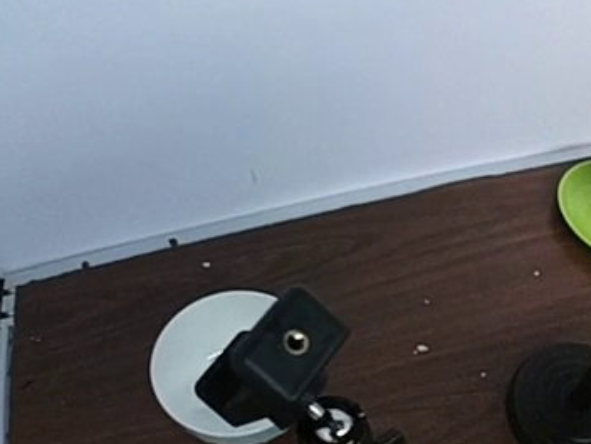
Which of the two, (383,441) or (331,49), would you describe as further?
(331,49)

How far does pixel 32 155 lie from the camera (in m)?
0.48

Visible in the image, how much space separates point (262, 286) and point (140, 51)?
9.08 inches

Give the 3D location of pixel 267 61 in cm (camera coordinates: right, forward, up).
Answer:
(-2.5, 47.3, 13.7)

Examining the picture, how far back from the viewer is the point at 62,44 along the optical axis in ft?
1.36

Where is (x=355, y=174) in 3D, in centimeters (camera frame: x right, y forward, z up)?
(6.1, 58.2, 5.0)

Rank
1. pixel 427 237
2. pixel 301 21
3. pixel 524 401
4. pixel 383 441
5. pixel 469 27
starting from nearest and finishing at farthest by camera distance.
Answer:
pixel 383 441 → pixel 524 401 → pixel 301 21 → pixel 469 27 → pixel 427 237

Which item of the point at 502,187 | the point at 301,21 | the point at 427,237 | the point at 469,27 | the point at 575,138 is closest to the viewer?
the point at 301,21

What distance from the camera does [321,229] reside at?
21.67 inches

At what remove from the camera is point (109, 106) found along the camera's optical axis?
1.527ft

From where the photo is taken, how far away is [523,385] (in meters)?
0.40

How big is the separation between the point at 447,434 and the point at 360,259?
0.18 metres

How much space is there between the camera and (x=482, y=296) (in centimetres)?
47.9

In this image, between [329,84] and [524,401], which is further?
[329,84]

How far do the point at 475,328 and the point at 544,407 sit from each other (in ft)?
0.31

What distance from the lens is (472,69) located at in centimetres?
52.0

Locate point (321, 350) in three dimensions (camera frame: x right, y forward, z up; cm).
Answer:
(0.8, 17.7, -4.1)

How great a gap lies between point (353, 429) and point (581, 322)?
1.112 feet

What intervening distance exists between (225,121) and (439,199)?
228mm

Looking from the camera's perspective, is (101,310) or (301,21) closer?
(301,21)

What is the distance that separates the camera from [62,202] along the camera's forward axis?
1.704 feet

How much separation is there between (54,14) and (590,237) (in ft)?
1.70

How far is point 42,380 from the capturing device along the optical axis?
0.46m
